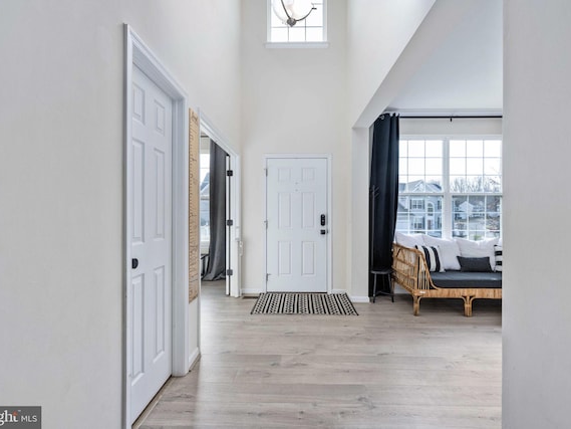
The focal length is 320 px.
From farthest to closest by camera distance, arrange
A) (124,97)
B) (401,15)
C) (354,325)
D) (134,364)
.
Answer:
1. (354,325)
2. (401,15)
3. (134,364)
4. (124,97)

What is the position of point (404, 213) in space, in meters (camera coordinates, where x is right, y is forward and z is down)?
(1.80, 4.76, -0.01)

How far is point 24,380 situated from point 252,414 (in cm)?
127

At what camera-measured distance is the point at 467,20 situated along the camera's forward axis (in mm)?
2580

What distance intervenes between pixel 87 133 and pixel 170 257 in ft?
3.84

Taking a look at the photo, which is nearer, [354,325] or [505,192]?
[505,192]

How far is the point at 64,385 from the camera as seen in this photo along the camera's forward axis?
1.12m

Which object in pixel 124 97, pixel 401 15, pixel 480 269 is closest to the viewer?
pixel 124 97

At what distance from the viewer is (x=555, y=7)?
89 cm

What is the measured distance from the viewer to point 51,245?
106 cm

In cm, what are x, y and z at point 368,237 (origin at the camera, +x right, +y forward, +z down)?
(115, 436, 32)

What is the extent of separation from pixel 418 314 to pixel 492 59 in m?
2.83

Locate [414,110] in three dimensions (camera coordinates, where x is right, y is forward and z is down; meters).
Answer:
(1.87, 4.57, -1.50)

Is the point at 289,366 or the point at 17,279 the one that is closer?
the point at 17,279

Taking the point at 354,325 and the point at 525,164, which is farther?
the point at 354,325

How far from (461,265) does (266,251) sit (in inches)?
106

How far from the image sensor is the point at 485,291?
369 centimetres

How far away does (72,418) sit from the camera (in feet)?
3.82

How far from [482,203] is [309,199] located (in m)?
2.58

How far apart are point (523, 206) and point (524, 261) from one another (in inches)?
7.0

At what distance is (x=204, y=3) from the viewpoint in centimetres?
279

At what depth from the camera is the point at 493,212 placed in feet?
15.3

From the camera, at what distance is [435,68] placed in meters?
3.35
